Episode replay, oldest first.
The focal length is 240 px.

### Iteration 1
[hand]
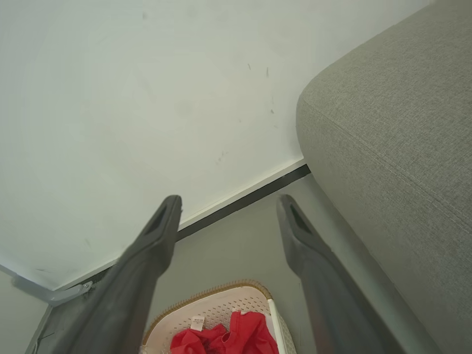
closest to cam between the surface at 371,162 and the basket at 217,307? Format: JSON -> {"result": "surface at 371,162"}
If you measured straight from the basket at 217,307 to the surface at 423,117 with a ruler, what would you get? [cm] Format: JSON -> {"result_cm": 47.5}
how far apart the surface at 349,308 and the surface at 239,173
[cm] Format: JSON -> {"result_cm": 67.8}
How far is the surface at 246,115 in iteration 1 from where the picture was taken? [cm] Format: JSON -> {"result_cm": 64.6}
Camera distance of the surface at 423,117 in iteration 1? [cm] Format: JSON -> {"result_cm": 24.8}

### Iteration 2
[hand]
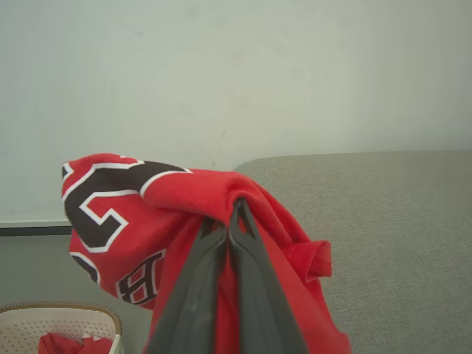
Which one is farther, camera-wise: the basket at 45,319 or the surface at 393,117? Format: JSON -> {"result": "surface at 393,117"}
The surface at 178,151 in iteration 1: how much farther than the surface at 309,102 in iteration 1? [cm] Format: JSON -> {"result_cm": 23.2}

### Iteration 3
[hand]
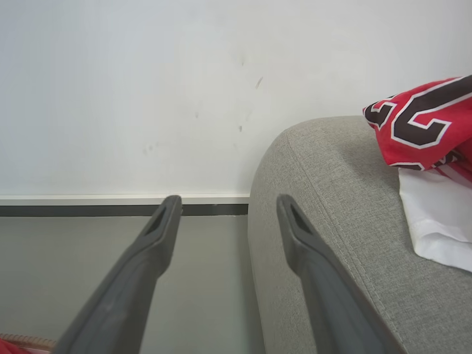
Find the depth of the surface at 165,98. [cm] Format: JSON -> {"result_cm": 45.7}
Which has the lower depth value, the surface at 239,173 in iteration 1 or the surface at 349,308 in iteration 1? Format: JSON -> {"result": "surface at 349,308 in iteration 1"}

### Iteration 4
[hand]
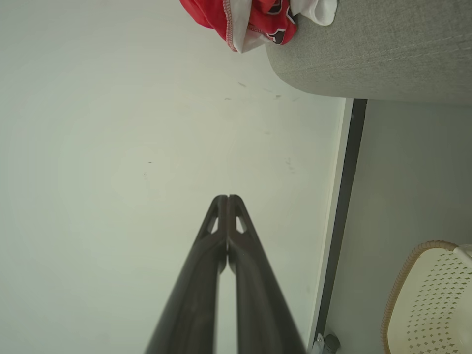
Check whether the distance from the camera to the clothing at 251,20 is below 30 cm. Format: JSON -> {"result": true}
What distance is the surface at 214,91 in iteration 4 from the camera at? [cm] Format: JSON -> {"result_cm": 58.3}
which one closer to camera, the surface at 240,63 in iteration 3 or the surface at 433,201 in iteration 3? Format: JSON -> {"result": "surface at 433,201 in iteration 3"}
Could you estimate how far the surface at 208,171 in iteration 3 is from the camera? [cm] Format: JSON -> {"result_cm": 54.7}
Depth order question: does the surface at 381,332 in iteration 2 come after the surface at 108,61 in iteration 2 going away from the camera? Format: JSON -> {"result": false}
